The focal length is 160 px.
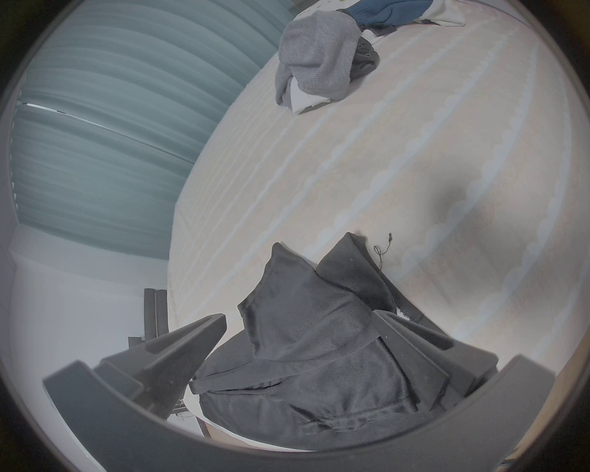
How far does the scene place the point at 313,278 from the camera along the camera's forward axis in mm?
169

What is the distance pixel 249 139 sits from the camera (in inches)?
15.81

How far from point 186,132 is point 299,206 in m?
1.426

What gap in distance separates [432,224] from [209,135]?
1.546m

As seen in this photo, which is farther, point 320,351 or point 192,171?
point 192,171

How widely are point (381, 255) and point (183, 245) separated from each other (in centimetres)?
79.0

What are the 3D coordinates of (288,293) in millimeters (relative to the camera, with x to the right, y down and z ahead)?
(-8, 71, 191)

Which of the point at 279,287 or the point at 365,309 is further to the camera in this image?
the point at 279,287

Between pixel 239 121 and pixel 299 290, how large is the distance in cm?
67.4

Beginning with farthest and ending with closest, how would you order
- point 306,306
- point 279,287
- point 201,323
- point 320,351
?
point 279,287, point 306,306, point 320,351, point 201,323

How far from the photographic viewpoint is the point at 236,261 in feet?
0.981

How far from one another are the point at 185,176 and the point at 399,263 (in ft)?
5.648

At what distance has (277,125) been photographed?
1.048 ft

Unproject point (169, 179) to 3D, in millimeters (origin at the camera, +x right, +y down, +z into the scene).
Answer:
(-1189, -538, 1229)

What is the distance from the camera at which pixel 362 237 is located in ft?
0.508

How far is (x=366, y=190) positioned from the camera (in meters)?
0.163

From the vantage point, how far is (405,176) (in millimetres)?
136

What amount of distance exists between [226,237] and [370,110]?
360mm

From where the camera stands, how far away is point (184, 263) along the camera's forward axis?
58.2 centimetres

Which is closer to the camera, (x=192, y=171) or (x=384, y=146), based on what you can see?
(x=384, y=146)

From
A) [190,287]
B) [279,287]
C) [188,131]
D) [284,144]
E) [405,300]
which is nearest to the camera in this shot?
[405,300]

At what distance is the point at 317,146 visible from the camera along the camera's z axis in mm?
223

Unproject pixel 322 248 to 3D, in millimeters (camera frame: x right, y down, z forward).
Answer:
(33, 15, 184)
